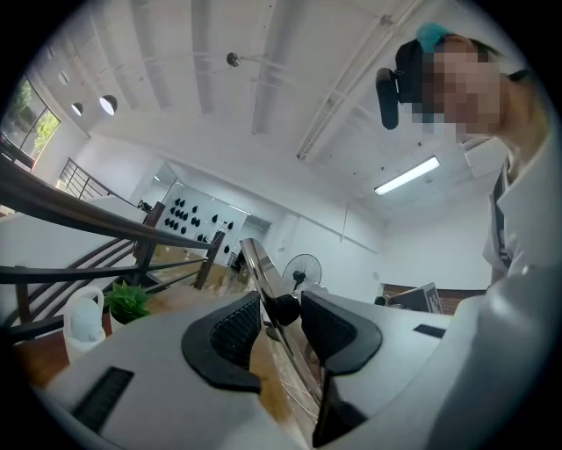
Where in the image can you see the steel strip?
(263, 281)

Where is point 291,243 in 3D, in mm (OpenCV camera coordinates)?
(208, 341, 2468)

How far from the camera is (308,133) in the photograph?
2.12 m

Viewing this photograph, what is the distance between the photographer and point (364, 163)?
232.4 centimetres

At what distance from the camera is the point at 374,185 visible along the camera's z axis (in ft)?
8.70

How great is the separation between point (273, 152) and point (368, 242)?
10.291 ft

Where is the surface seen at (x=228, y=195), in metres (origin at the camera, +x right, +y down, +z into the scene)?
(-1.698, -0.959, 4.089)

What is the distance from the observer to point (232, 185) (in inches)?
95.59

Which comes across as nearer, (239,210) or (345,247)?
(345,247)

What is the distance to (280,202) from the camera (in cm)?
251.9

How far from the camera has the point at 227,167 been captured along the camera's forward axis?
241.2 centimetres

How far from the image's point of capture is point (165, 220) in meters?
3.50

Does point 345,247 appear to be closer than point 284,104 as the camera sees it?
No

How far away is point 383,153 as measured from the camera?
1922 millimetres

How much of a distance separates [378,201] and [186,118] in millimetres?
5444

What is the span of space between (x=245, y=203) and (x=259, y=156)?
6.048ft

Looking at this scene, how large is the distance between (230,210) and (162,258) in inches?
98.54

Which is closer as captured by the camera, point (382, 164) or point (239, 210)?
point (382, 164)
